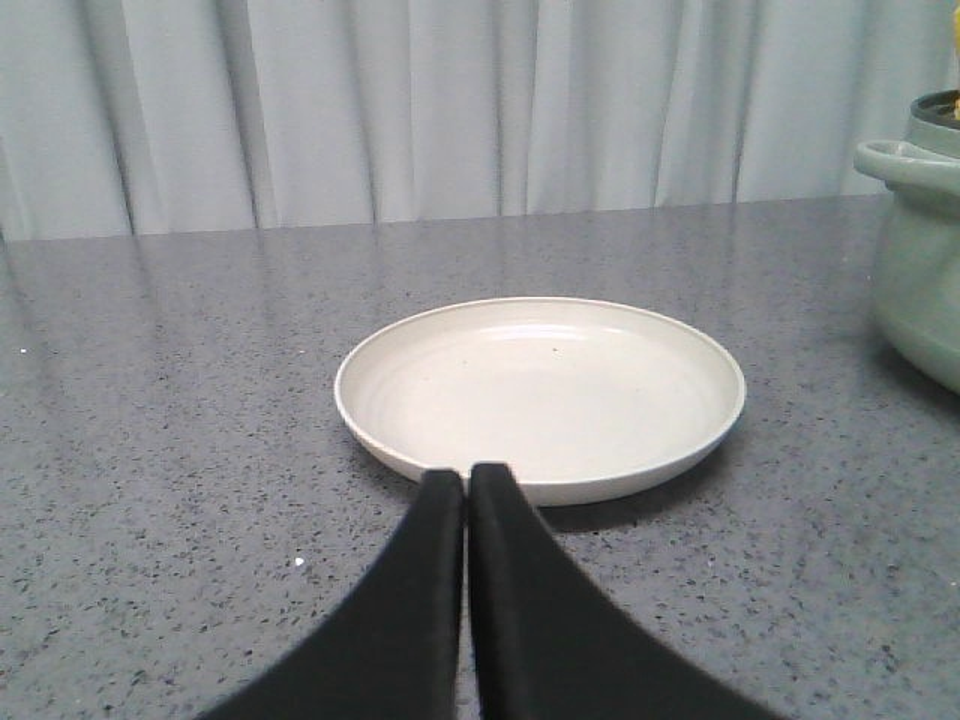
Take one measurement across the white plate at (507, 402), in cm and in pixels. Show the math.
Actual span ~ 18.6 cm
Endpoints: (335, 402), (744, 402)
Apparent span = 744 - 335 = 409 px
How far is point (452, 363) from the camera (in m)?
0.423
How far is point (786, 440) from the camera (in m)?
0.351
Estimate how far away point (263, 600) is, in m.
0.271
